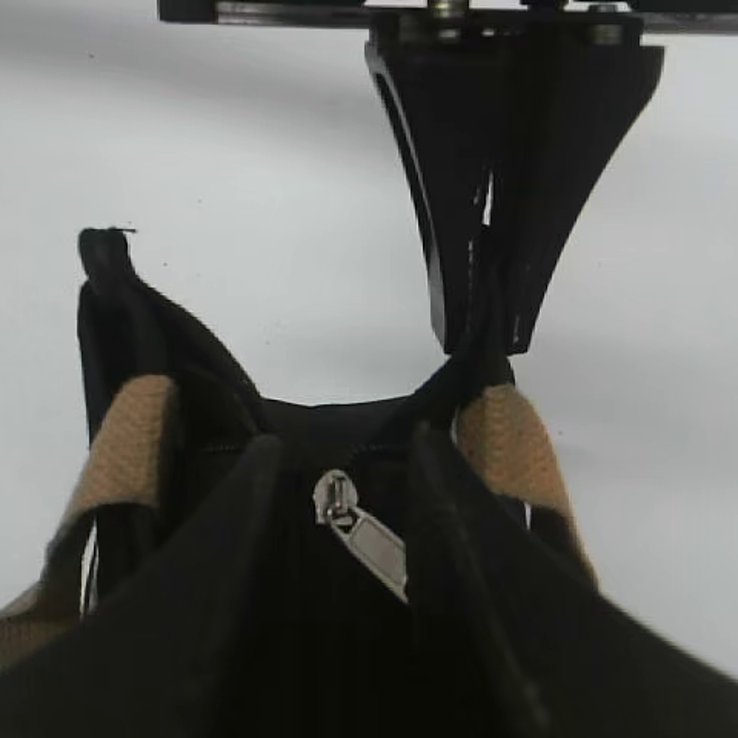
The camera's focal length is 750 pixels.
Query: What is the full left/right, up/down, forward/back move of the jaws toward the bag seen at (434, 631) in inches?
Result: 0.4 inches to the right, 0.1 inches down, 1.0 inches back.
